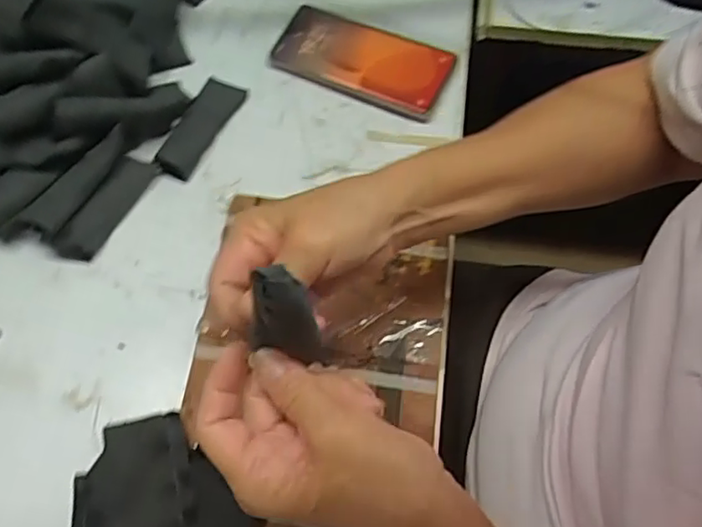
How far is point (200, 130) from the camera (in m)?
0.53
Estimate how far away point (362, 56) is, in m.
0.55
